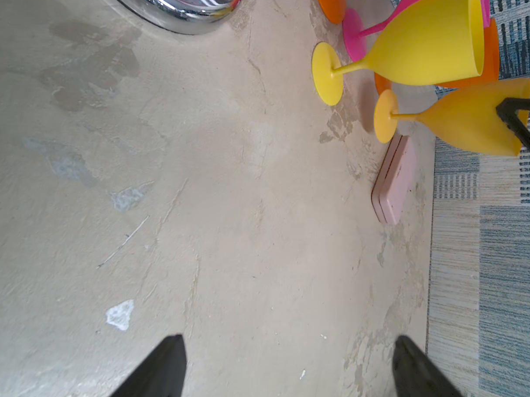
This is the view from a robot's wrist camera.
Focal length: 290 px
Based on the photo, the length of the pink case is estimated at 15.9 centimeters.
The range from the camera to the pink case is 47.4 centimeters.
